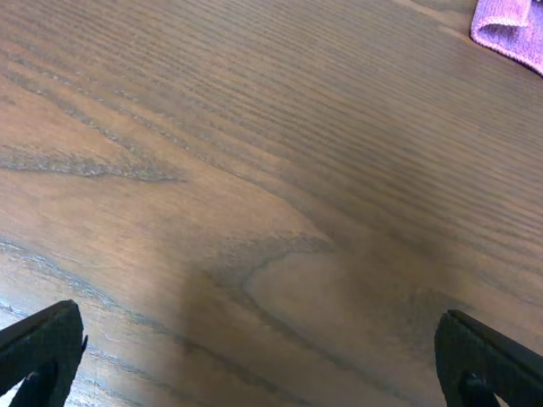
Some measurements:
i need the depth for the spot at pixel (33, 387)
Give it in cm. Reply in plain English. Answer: The depth of the spot at pixel (33, 387) is 8.0 cm.
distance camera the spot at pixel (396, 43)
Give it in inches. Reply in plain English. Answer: The estimated depth of the spot at pixel (396, 43) from the camera is 9.2 in.
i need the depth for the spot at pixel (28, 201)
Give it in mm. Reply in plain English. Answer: Measured from the camera, the spot at pixel (28, 201) is 151 mm away.
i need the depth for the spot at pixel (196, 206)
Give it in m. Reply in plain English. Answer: In camera coordinates, the spot at pixel (196, 206) has a depth of 0.169 m.
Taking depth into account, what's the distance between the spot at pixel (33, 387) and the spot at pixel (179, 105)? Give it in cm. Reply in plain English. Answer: In the real scene, the spot at pixel (33, 387) and the spot at pixel (179, 105) are separated by 13.8 cm, point to point.
